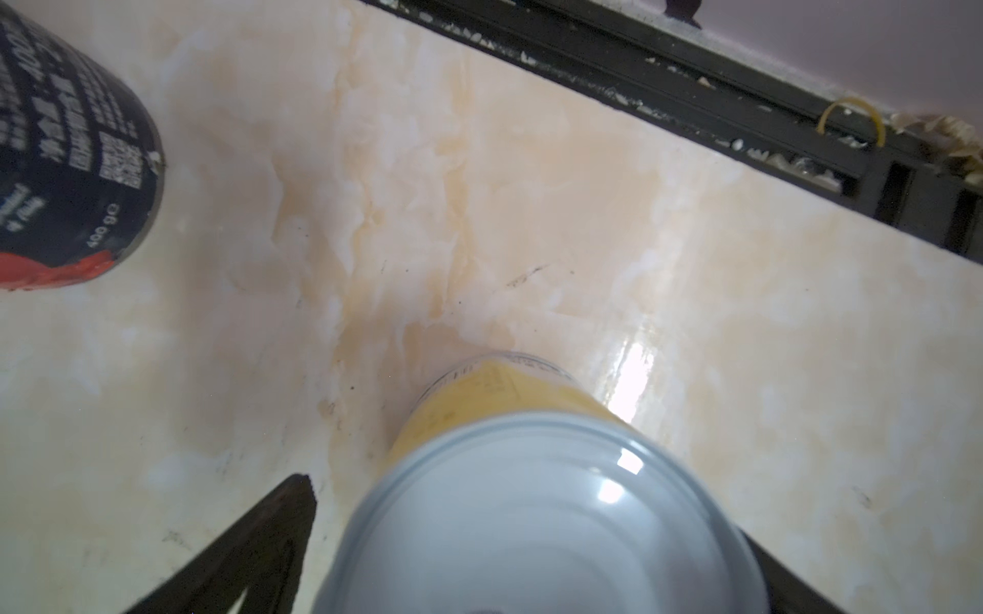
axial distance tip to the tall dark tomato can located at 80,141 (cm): 3.7
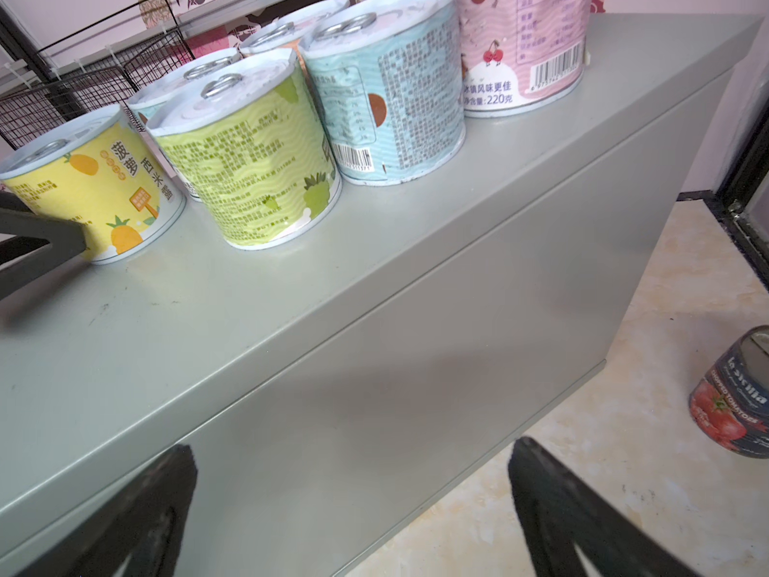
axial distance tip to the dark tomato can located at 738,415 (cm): 14.4
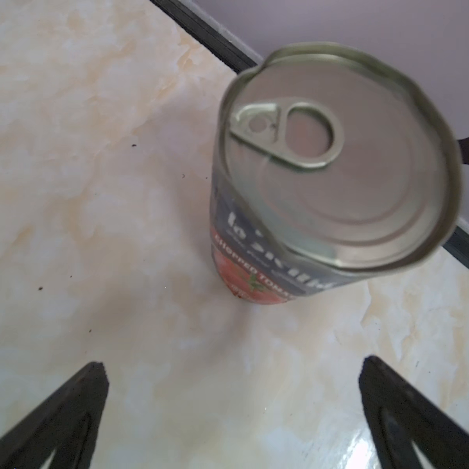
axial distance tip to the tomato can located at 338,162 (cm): 1.4
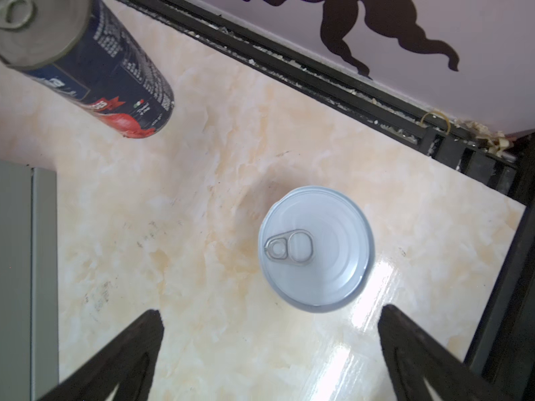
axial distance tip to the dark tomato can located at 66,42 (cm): 9.9
